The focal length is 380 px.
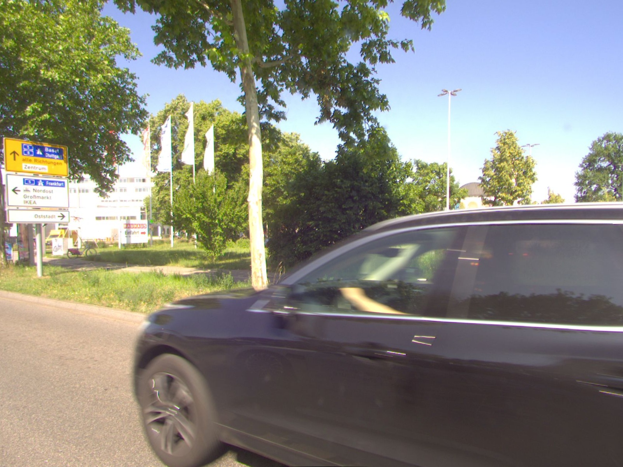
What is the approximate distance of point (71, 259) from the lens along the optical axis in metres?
24.6

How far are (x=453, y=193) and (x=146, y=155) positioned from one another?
98.8 ft

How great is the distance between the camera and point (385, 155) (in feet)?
34.0

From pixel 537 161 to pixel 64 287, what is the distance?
67.4 feet

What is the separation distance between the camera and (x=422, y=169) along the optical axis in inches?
1397

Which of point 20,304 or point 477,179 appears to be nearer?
point 20,304

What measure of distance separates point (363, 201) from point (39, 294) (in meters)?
10.6

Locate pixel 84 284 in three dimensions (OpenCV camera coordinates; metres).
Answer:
(-6.81, 1.48, 11.75)

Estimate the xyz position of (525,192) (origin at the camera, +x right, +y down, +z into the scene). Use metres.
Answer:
(10.56, -1.92, 18.48)

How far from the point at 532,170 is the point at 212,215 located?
1660 centimetres

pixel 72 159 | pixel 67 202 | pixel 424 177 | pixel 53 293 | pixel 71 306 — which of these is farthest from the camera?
pixel 424 177

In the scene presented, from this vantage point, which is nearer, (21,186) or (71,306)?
(71,306)

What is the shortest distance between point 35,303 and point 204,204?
10899 mm

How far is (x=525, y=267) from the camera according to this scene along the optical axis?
59.5 inches

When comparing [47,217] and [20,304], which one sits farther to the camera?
[47,217]

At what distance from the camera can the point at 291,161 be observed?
86.3ft

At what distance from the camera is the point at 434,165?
35.5m

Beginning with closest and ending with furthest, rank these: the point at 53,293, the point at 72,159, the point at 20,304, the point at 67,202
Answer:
the point at 20,304, the point at 53,293, the point at 67,202, the point at 72,159

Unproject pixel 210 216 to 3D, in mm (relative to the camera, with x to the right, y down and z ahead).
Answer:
(-5295, -832, 20340)

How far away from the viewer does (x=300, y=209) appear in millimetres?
18237

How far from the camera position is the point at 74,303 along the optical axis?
29.1ft

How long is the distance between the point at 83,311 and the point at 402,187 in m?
11.9

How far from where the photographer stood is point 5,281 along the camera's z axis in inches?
510
